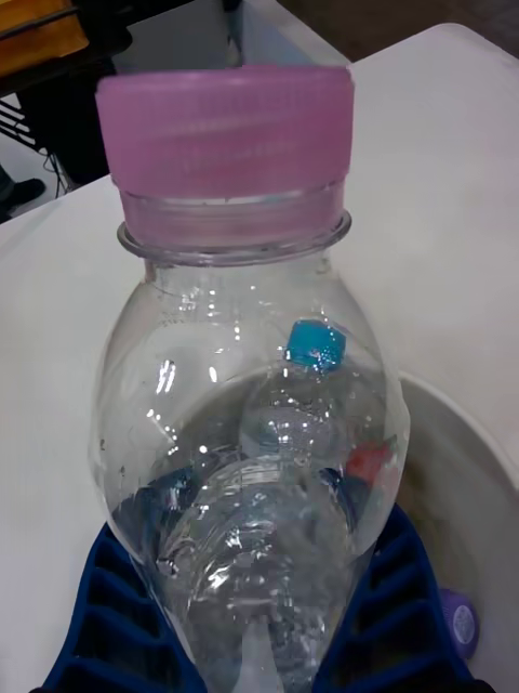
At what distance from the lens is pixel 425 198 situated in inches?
23.38

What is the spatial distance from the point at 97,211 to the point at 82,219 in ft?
0.082

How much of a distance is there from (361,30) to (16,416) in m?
1.987

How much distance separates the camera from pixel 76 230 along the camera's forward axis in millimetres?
621

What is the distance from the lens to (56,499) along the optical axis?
453 mm

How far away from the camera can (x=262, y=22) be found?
6.370 ft

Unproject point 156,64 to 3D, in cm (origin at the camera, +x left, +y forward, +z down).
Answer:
(25.4, 108.2, -73.5)

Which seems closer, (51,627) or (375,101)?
(51,627)

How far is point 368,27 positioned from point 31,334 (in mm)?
1884

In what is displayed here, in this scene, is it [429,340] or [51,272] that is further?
[51,272]

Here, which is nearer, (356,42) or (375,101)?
(375,101)

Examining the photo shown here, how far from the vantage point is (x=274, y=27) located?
1888mm

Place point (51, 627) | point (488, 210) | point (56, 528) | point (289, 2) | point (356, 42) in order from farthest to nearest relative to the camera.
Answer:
point (289, 2) > point (356, 42) > point (488, 210) > point (56, 528) > point (51, 627)

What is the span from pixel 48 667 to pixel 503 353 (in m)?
0.567

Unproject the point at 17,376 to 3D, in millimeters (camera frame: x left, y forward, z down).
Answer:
(294, 523, 33)

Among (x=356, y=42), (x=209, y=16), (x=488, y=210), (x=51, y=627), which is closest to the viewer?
(x=51, y=627)

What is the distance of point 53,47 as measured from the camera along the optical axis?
0.841m

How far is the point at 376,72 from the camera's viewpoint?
731 millimetres

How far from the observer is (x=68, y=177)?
45.86 inches

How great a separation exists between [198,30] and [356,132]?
2.439 feet

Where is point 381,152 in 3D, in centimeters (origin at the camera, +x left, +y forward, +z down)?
(-19.2, 64.1, -30.0)

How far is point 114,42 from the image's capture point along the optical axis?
2.890ft

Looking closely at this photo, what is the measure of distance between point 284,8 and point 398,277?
6.786 ft
